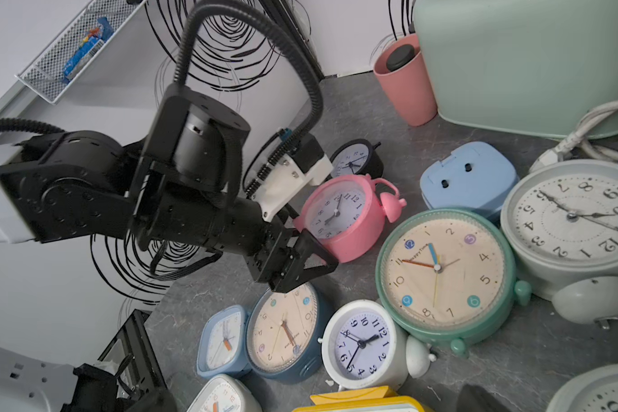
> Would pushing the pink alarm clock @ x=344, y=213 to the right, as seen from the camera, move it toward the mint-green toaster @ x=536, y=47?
yes
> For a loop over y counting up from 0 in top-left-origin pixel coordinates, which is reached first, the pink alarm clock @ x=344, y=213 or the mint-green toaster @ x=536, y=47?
the mint-green toaster
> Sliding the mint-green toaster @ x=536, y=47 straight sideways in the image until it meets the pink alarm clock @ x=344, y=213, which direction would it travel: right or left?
left
